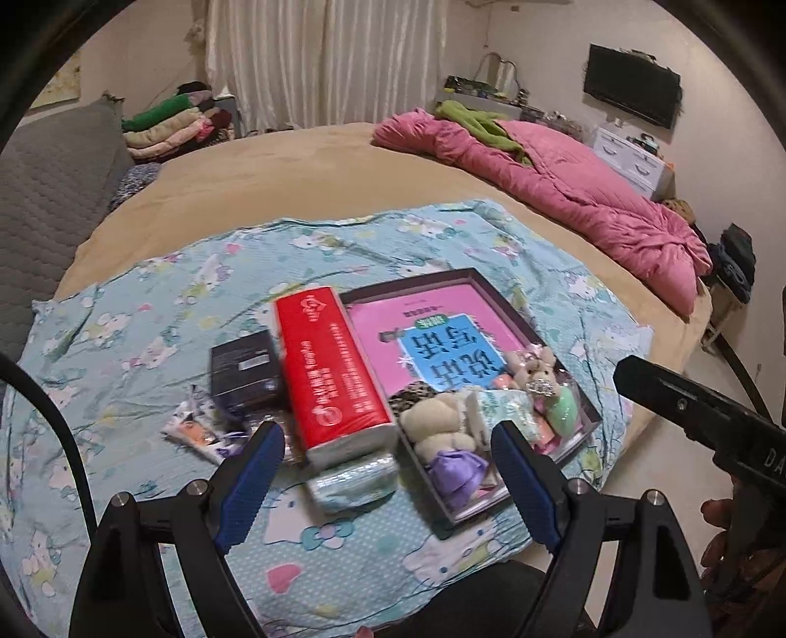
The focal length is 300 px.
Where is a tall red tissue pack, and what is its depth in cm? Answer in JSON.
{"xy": [339, 406], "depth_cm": 23.0}
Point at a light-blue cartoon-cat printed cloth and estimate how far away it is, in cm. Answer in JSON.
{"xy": [290, 579], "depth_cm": 19.6}
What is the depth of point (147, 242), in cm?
52.9
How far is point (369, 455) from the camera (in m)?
0.244
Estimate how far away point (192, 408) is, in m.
0.285
